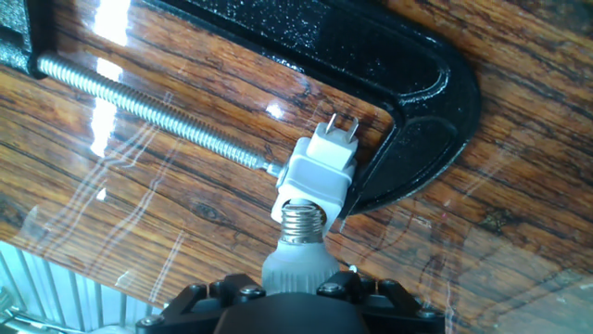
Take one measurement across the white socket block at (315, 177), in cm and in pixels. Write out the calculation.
True size ≈ 3.9 cm
Opposite edges: (287, 167), (346, 188)
Size in pixels = √((346 − 287)² + (188 − 167)²) = 63 px
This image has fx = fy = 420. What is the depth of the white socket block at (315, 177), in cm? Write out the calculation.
Distance from the camera = focal length × true size / size in pixels = 420 × 3.9 / 63 = 26.0 cm
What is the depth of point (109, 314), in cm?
68.9
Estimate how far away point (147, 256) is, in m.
0.482
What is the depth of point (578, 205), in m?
0.255
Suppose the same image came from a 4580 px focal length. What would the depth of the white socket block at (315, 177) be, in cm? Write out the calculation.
Distance from the camera = focal length × true size / size in pixels = 4580 × 3.9 / 63 = 283.5 cm
